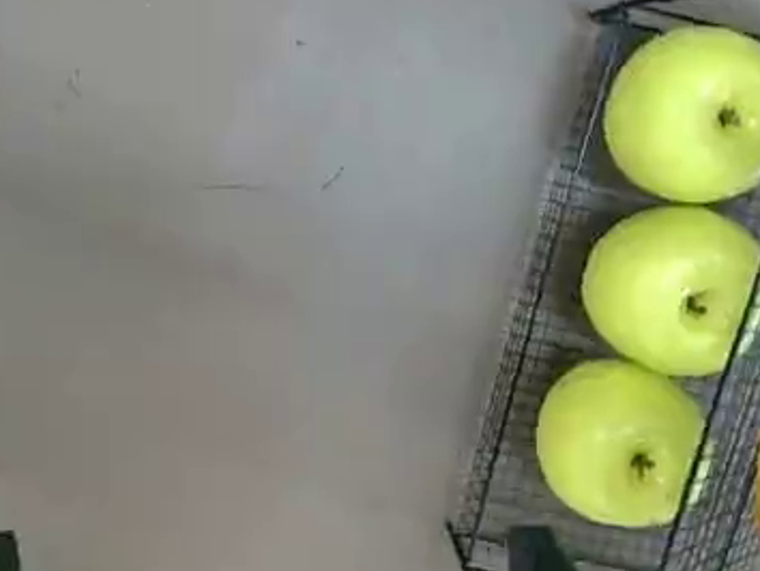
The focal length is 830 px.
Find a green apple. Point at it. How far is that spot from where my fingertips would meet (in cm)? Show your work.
Where the fingertips would meet: pixel (272, 533), depth ~ 15.6 cm
Green apple: pixel (705, 104), depth ~ 49.4 cm
Forward = object depth - fingertip depth = 49.4 - 15.6 = 33.8 cm
Right of the fingertips ~ 23.9 cm
Down from the fingertips ~ -13.7 cm
Distance = sqrt(forward**2 + right**2 + down**2) = sqrt(33.8**2 + 23.9**2 + (-13.7)**2) = 43.6 cm
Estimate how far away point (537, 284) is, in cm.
60.6
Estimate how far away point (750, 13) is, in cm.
57.8
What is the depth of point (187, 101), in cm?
58.0
